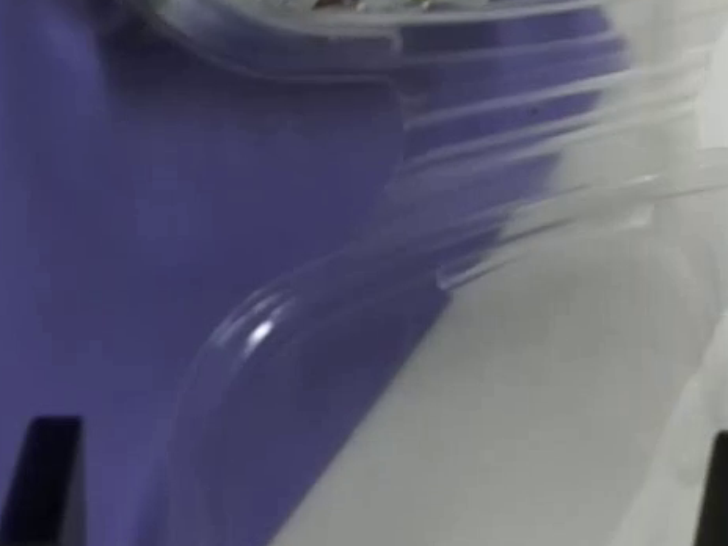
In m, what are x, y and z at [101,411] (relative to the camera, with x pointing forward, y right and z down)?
(0.196, -0.046, 0.024)

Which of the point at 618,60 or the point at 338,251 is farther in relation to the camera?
the point at 618,60

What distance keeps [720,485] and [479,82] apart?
0.417 feet

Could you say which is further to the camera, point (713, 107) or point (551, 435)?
point (713, 107)

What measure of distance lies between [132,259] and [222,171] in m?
0.027

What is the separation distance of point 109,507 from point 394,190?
3.64 inches

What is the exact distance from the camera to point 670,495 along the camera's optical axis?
0.294 m

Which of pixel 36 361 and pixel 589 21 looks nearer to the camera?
pixel 36 361

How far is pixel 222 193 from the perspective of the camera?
0.218 meters

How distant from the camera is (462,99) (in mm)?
262

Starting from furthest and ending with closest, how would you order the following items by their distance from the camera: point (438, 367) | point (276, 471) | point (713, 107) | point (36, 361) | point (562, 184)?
1. point (713, 107)
2. point (562, 184)
3. point (438, 367)
4. point (276, 471)
5. point (36, 361)

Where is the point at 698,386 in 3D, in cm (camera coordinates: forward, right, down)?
(30.6, 8.3, 2.9)

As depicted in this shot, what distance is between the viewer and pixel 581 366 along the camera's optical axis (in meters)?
0.278

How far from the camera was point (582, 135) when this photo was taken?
288 millimetres

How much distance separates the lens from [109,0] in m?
0.206

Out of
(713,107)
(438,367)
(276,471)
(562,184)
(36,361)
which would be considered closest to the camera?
(36,361)

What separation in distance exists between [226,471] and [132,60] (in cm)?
7.8

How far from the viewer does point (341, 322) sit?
23.4cm

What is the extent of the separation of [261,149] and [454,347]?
63 millimetres

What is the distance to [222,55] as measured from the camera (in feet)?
0.713

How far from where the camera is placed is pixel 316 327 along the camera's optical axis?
0.752ft

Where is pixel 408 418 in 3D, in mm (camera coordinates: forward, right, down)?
(243, 9, 30)

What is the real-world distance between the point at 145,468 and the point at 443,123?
104 millimetres
